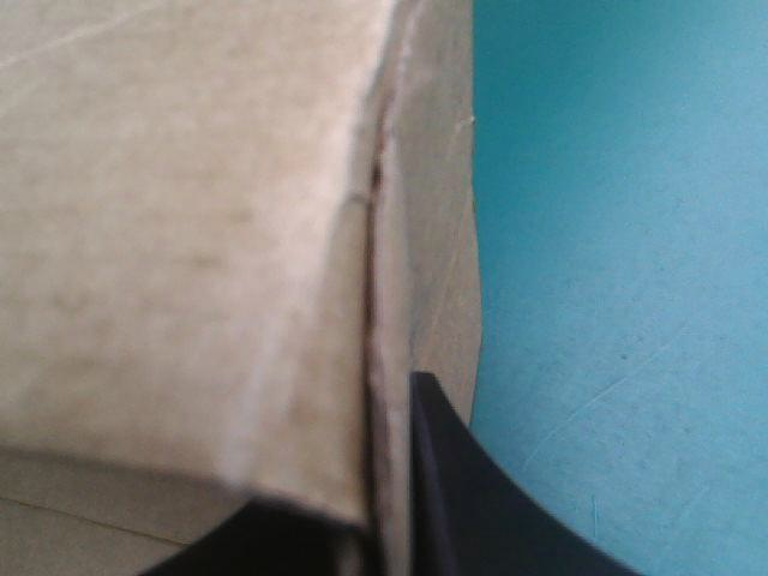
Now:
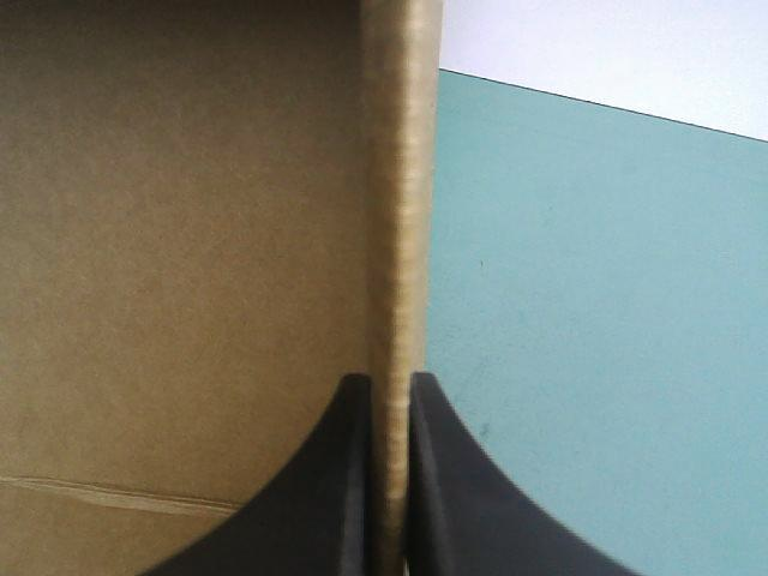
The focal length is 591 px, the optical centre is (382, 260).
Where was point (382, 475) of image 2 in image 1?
moved
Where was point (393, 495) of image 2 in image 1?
moved
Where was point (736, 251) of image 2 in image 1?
out of view
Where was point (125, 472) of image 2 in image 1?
out of view
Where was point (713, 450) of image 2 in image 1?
out of view
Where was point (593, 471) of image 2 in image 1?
out of view
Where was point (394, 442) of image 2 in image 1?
moved
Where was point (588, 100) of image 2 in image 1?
out of view
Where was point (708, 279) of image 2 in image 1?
out of view
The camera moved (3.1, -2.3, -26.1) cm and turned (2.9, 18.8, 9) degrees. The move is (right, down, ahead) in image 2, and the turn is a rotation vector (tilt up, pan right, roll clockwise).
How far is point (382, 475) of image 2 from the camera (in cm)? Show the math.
In image 1: it moved, so can't triangulate
Depth ≈ 10.1 cm
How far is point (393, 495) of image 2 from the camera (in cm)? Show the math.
In image 1: it moved, so can't triangulate
Depth ≈ 10.1 cm
